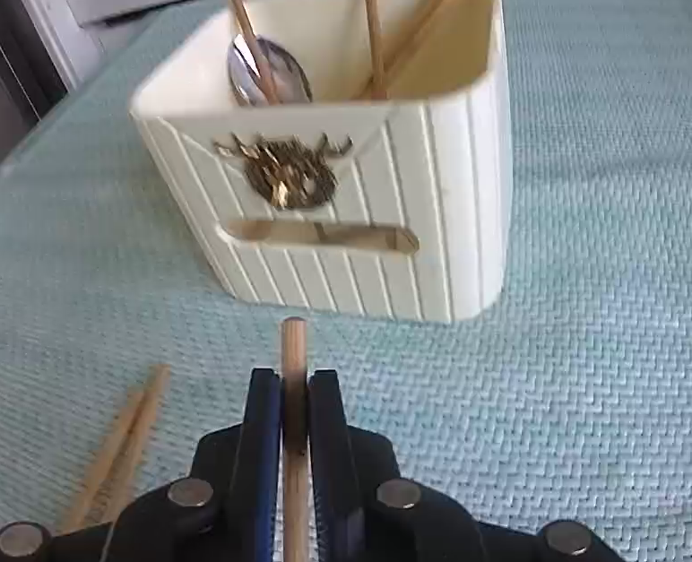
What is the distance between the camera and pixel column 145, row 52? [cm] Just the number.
61.7
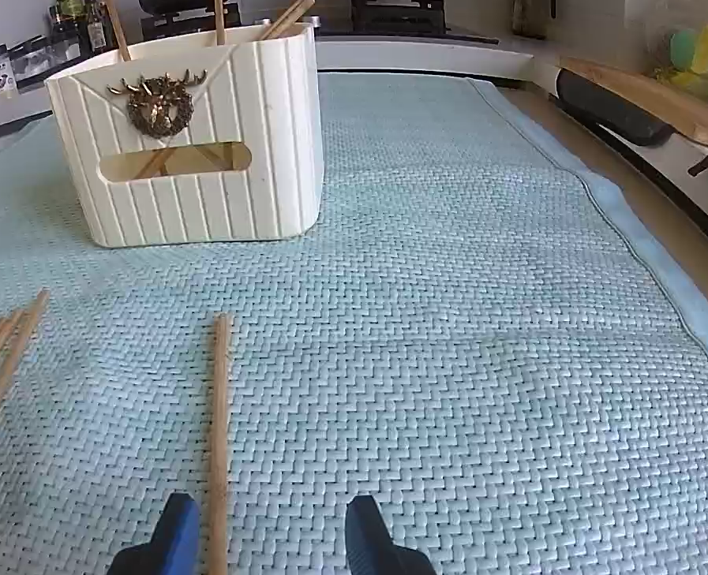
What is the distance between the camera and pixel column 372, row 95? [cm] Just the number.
61.9
